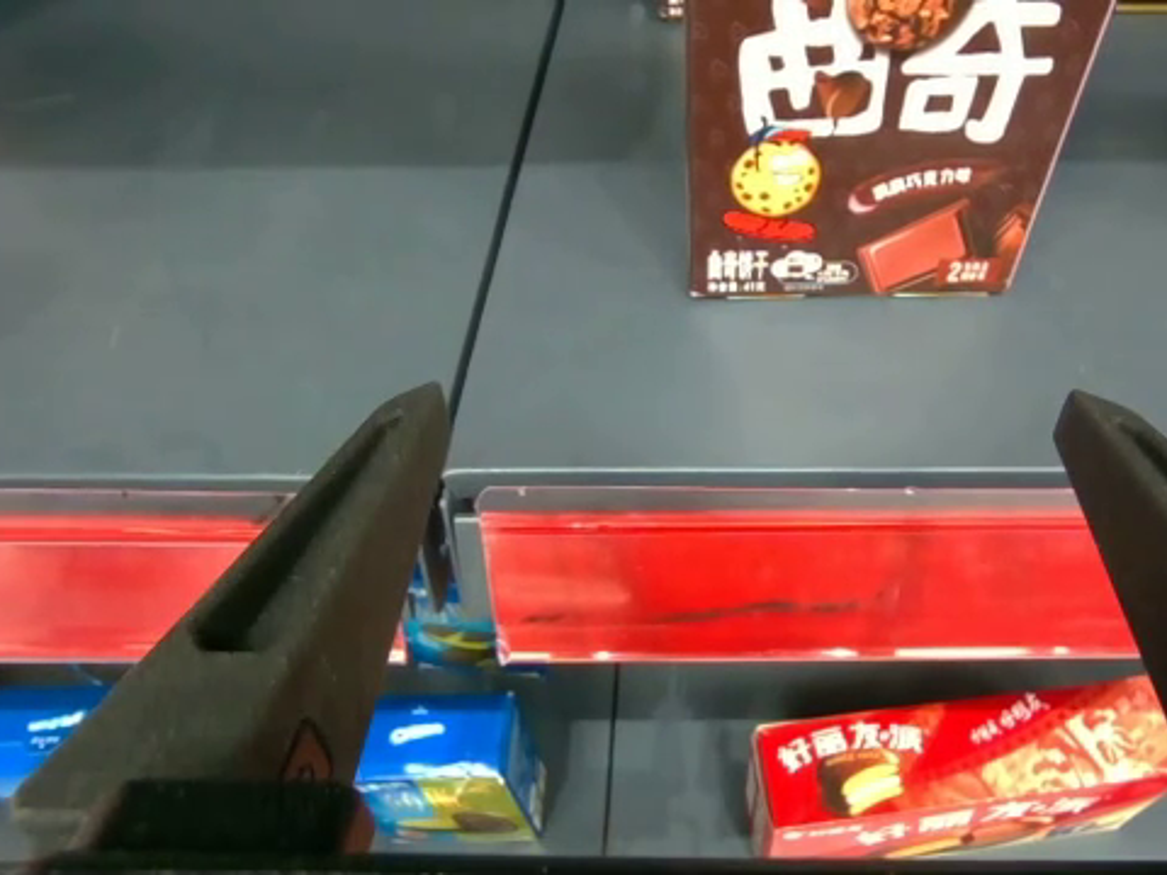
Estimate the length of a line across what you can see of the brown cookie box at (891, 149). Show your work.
Physical span ≈ 8.7 cm
Edge pixels: (689, 149), (1061, 149)
Span in the image = 1061 - 689 = 372 px
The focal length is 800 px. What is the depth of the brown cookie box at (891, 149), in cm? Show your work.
Distance from the camera = focal length · physical span / span in the image = 800 · 8.7 / 372 = 18.7 cm
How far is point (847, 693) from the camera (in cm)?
57.2
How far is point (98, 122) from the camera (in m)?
0.28
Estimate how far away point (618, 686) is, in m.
0.58
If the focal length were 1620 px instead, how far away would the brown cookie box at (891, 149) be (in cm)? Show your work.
Distance from the camera = focal length · physical span / span in the image = 1620 · 8.7 / 372 = 37.9 cm
